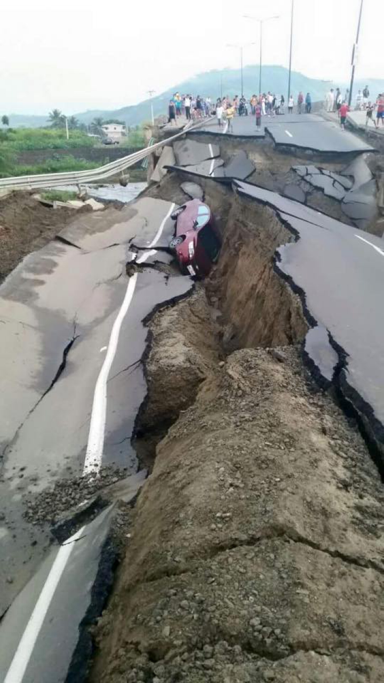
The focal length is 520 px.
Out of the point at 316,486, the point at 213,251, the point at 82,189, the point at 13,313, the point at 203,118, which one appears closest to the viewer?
the point at 316,486

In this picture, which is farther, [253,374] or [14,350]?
[14,350]

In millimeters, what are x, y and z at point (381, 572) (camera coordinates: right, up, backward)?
(1150, -1403, -3146)

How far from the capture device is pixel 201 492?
12.5 ft

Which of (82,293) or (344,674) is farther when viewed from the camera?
(82,293)

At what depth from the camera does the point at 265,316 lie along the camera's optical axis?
871 centimetres

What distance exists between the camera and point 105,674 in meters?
2.98

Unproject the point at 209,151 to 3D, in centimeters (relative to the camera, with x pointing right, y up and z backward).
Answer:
(78, 825, -2258)

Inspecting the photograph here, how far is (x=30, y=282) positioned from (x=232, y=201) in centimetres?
704

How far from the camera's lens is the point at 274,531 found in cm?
328

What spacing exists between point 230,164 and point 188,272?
1020cm

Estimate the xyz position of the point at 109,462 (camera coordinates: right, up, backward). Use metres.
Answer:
(-0.94, -1.38, -5.92)

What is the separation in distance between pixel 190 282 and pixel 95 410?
4.66 meters

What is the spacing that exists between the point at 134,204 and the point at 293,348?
45.3 feet

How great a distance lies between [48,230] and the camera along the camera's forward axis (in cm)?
1430

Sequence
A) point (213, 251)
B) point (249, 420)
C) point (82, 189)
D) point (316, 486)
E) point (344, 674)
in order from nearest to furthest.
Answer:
point (344, 674) → point (316, 486) → point (249, 420) → point (213, 251) → point (82, 189)

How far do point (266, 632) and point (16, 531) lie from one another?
3.27 m

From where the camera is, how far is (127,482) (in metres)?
5.45

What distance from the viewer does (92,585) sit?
12.9ft

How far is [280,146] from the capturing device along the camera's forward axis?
20.6m

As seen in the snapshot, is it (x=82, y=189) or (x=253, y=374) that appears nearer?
(x=253, y=374)

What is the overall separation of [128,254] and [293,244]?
458 cm

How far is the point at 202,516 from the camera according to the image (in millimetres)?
3555
